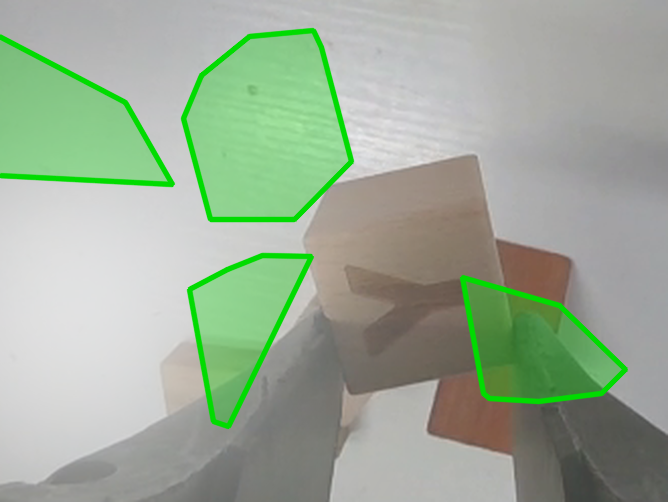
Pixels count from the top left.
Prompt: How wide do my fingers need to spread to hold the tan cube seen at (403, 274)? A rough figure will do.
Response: 30 mm

